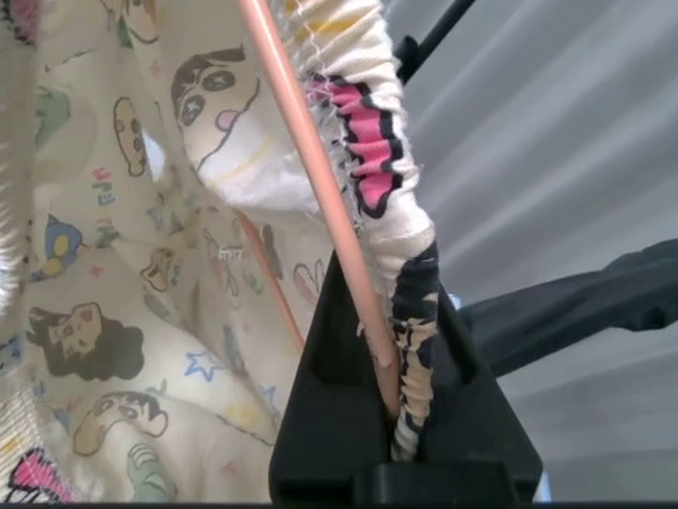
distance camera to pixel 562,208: 1106 mm
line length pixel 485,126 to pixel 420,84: 273 mm
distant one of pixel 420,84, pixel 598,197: pixel 420,84
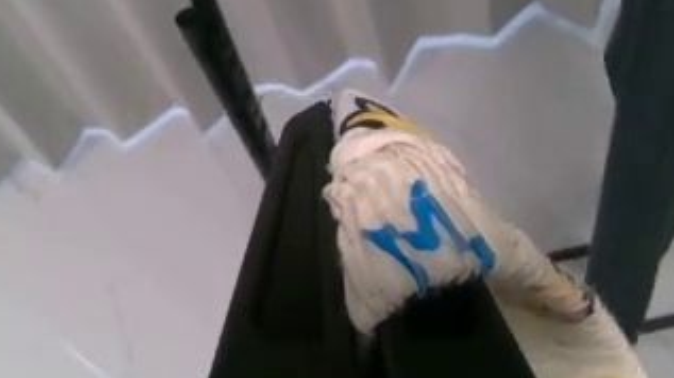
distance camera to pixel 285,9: 1338 mm
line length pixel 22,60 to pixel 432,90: 842 mm
